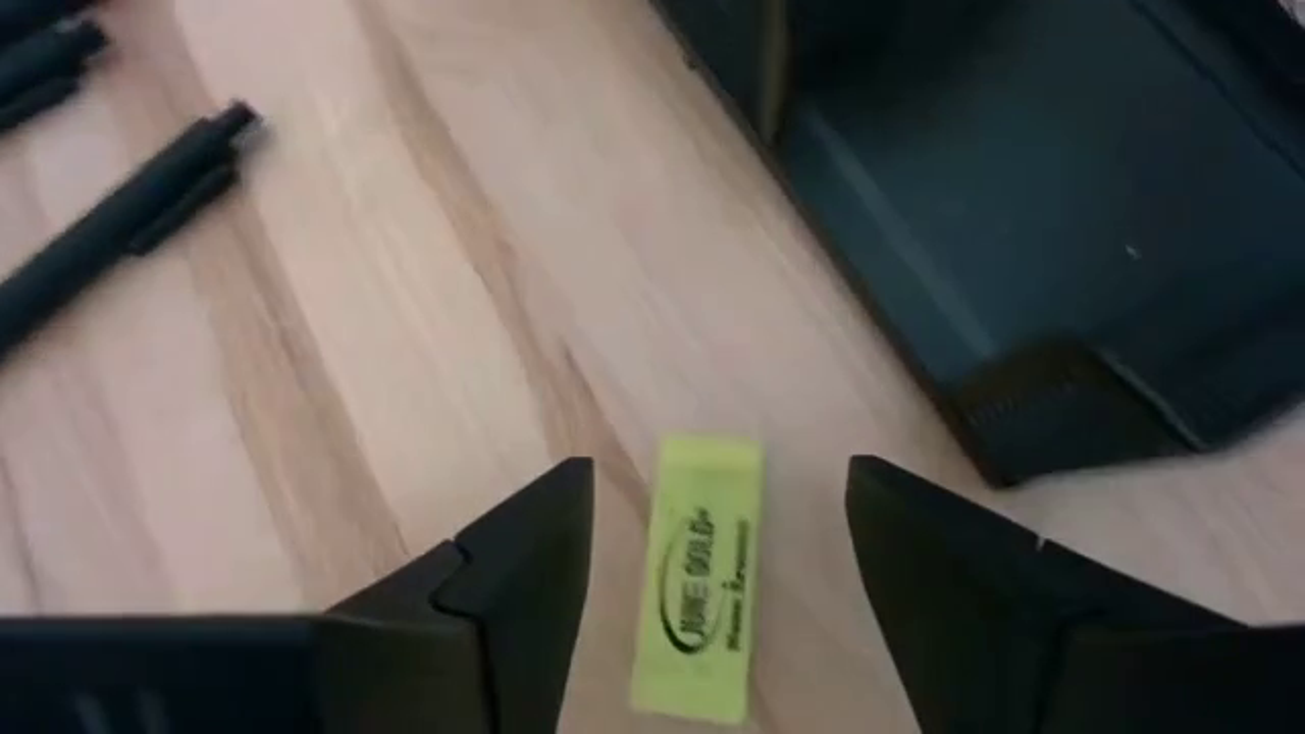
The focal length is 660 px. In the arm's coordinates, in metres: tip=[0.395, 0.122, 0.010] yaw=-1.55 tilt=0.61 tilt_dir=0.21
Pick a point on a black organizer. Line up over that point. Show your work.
Black organizer: at (1020, 225)
Where the gripper would land: (723, 488)
Gap right in the image: about 0.060 m
Gap up in the image: about 0.052 m
Image right, in the arm's axes = (cos(yaw), sin(yaw)) = (cos(-1.55), sin(-1.55)) = (0.021, -1.000)
Image up, in the arm's axes = (-sin(yaw), cos(yaw)) = (1.000, 0.021)
Move = gap right * image right + gap up * image up = 0.060 * (0.021, -1.000) + 0.052 * (1.000, 0.021) = (0.053, -0.059) m
Goal = tip + move = (0.395, 0.122) + (0.053, -0.059) = (0.448, 0.063) m
Length of the move = sqrt(0.053^2 + (-0.059)^2) = 0.079 m
Already lined up (within 0.02 m)? 0.079 >= 0.02, so no
